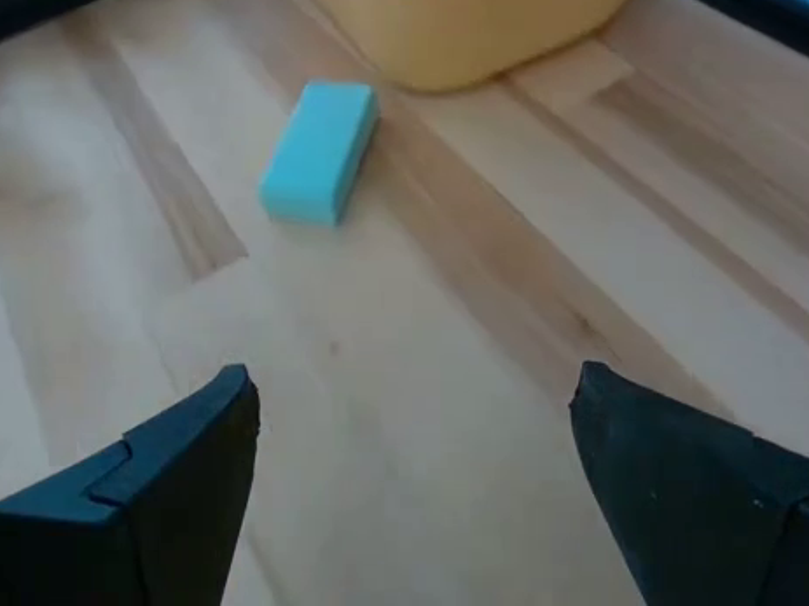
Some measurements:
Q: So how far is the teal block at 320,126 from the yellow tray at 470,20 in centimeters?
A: Close to 6.8 cm.
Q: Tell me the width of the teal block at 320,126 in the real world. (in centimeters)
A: Around 3.2 cm across.
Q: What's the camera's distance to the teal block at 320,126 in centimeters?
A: The depth is 21.7 cm.
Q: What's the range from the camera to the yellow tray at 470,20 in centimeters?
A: 20.8 cm from the camera.
